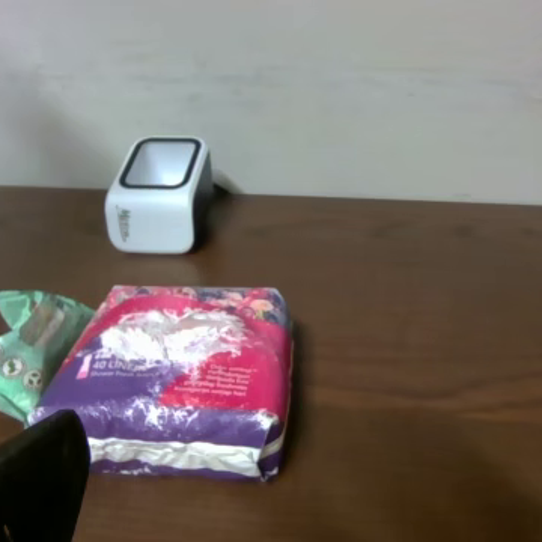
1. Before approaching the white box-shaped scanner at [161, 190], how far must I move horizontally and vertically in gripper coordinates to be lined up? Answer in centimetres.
In the gripper frame, pointing the fingers straight at the white box-shaped scanner at [161, 190] calls for a shift of 15.7 cm left and 5.5 cm down.
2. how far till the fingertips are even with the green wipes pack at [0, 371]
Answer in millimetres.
I'd say 165 mm.
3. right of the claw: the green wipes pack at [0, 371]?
nope
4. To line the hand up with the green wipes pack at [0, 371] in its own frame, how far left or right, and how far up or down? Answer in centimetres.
In the gripper's frame, pointing the fingers straight at the green wipes pack at [0, 371] calls for a shift of 19.3 cm left and 10.5 cm down.
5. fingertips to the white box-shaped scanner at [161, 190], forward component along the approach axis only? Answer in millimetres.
Something like 386 mm.
